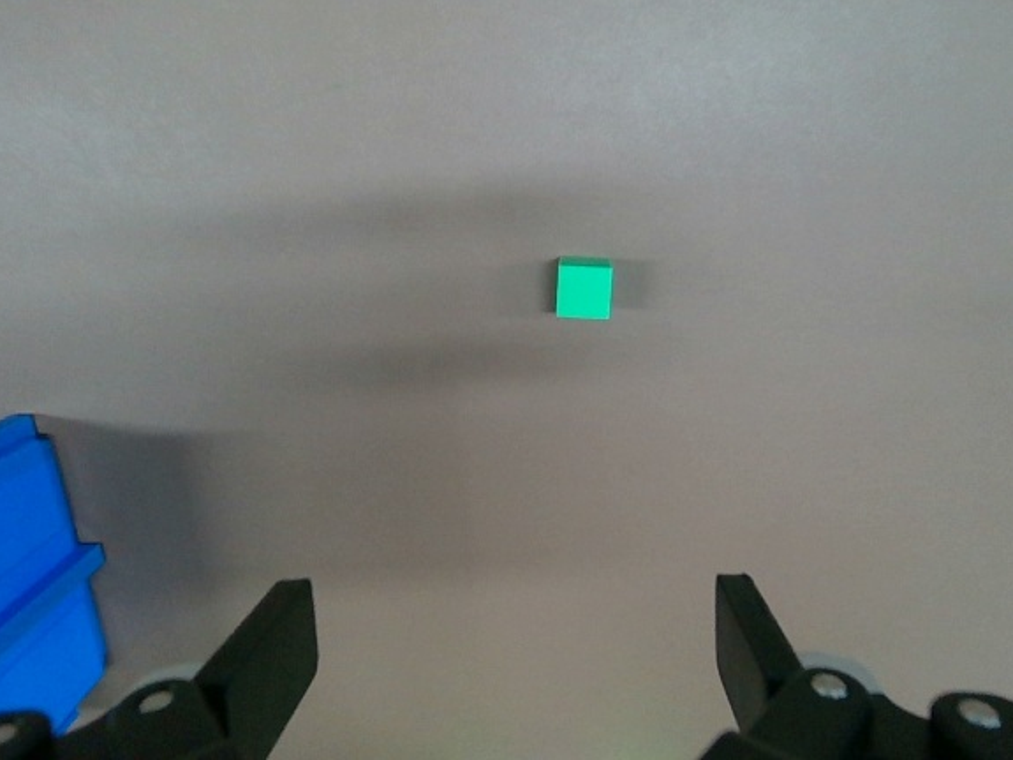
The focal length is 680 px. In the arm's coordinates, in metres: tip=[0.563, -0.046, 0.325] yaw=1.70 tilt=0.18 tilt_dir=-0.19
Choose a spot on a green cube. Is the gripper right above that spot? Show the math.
Green cube: at (582, 275)
Where the gripper would land: (565, 300)
Error right in the image ≈ 0.011 m
Error up in the image ≈ 0.016 m
Image right, in the arm's axes = (cos(yaw), sin(yaw)) = (cos(1.70), sin(1.70)) = (-0.129, 0.992)
Image up, in the arm's axes = (-sin(yaw), cos(yaw)) = (-0.992, -0.129)
Move = error right * image right + error up * image up = 0.011 * (-0.129, 0.992) + 0.016 * (-0.992, -0.129) = (-0.017, 0.009) m
Goal = tip + move = (0.563, -0.046) + (-0.017, 0.009) = (0.546, -0.037) m
Length of the move = sqrt((-0.017)^2 + 0.009^2) = 0.019 m
Lined up (within 0.02 m)? 0.019 < 0.02, so yes
